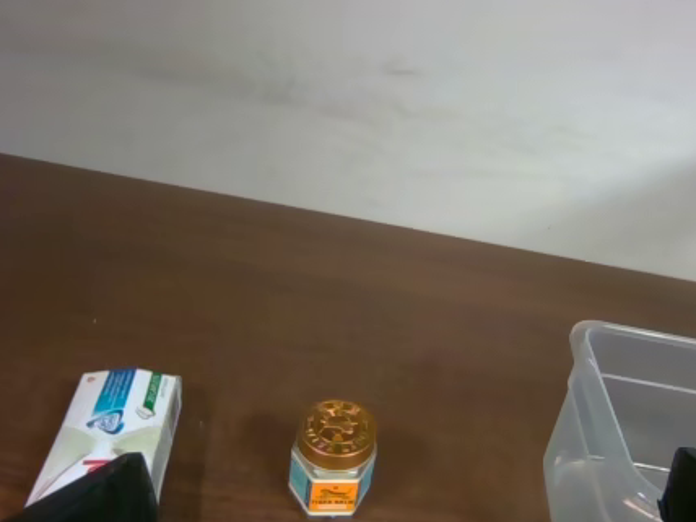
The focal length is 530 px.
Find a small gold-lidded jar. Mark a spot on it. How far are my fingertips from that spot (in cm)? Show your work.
Where the fingertips would meet: at (410, 479), depth ≈ 9.5 cm
Small gold-lidded jar: at (335, 444), depth ≈ 25.5 cm
Ahead = object depth - fingertip depth = 25.5 - 9.5 = 16.0 cm
Right of the fingertips ≈ -3.8 cm
Down from the fingertips ≈ 4.0 cm
Distance = sqrt(ahead^2 + right^2 + down^2) = sqrt(16.0^2 + (-3.8)^2 + 4.0^2) = 16.9 cm
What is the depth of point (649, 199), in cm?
60.0
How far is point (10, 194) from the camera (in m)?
0.520
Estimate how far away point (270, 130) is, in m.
0.577
